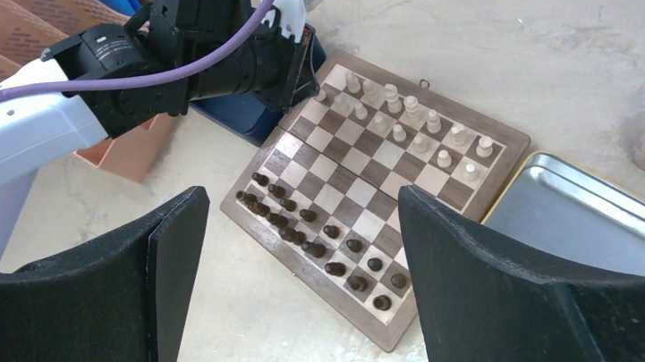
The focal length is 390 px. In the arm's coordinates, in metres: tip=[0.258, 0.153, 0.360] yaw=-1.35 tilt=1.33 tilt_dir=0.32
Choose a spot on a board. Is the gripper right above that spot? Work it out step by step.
Board: at (342, 167)
Going straight down, the gripper lands at: (413, 281)
Offset right in the image: about -0.072 m
Offset up in the image: about 0.140 m
Image right, in the arm's axes = (cos(yaw), sin(yaw)) = (cos(-1.35), sin(-1.35)) = (0.219, -0.976)
Image up, in the arm's axes = (-sin(yaw), cos(yaw)) = (0.976, 0.219)
Move = offset right * image right + offset up * image up = -0.072 * (0.219, -0.976) + 0.140 * (0.976, 0.219) = (0.121, 0.101) m
New position = tip + move = (0.258, 0.153) + (0.121, 0.101) = (0.379, 0.254) m
Length of the move = sqrt(0.121^2 + 0.101^2) = 0.158 m
Lined up (within 0.02 m)? 0.158 >= 0.02, so no
